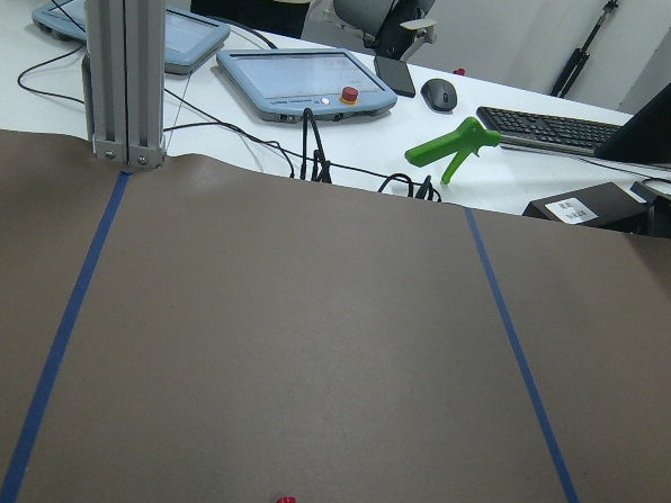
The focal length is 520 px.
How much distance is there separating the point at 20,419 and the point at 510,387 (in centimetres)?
38.6

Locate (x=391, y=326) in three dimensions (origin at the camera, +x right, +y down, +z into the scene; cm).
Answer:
(5.2, 7.1, 48.7)

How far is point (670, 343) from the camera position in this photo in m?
0.57

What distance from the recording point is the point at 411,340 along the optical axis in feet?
1.58

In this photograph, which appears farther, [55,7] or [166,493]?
[55,7]

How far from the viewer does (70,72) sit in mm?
872

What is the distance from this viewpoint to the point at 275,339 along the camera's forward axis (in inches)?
17.51

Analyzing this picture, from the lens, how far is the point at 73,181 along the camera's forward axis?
1.719 ft

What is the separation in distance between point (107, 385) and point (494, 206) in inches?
26.98

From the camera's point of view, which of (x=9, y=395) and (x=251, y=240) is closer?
(x=9, y=395)

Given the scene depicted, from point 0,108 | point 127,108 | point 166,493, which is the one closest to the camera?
point 166,493

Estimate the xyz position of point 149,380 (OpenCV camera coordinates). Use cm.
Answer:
(-13.9, 9.6, 39.0)

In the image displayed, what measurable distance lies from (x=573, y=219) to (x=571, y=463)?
1.486 ft

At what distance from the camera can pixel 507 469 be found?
406 millimetres

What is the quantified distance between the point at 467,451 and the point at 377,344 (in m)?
0.12

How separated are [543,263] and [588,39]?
1913 millimetres

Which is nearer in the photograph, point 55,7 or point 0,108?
point 0,108

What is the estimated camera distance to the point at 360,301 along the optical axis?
0.50 metres

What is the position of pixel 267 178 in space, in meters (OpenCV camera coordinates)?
(-0.079, -0.085, 0.608)

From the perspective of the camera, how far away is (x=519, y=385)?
47.2 cm

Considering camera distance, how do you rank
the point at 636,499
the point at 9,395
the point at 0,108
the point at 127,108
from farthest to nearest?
1. the point at 0,108
2. the point at 127,108
3. the point at 636,499
4. the point at 9,395

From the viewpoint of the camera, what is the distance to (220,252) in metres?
0.50

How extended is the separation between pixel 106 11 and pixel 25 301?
0.842 ft
